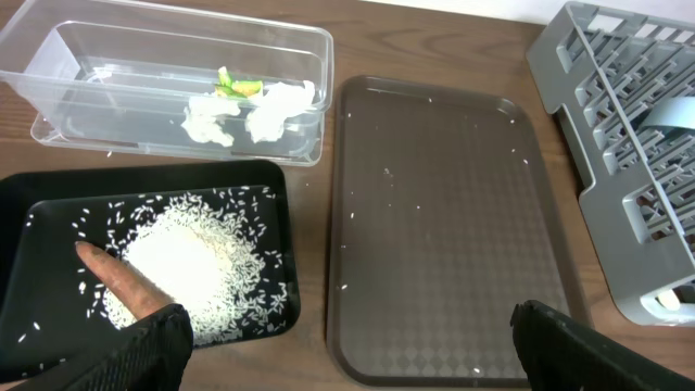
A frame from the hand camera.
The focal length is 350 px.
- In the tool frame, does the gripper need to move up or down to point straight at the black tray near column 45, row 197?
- Down
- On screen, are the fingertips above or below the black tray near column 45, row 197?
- Below
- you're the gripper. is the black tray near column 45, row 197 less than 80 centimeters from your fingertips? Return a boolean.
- True
